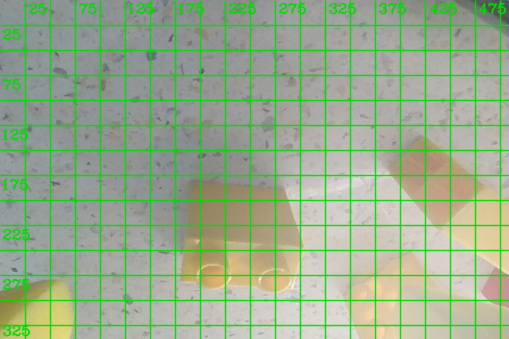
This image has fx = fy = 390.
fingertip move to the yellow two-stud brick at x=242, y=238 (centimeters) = 0.3 to the right, 0.6 up, 1.7 forward
